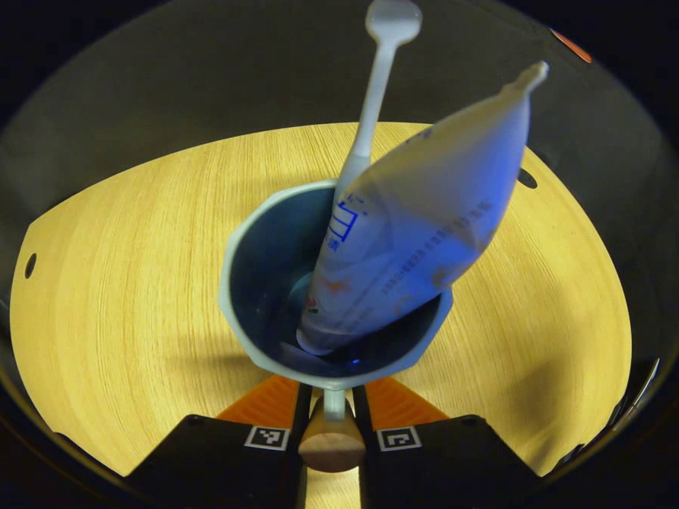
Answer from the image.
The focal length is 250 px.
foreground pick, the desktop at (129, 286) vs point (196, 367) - point (196, 367)
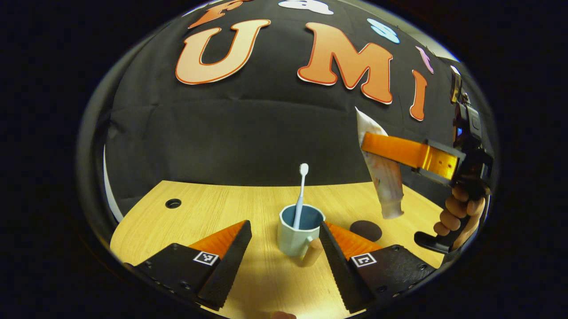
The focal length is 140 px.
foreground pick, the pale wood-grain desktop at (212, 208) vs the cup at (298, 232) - the cup
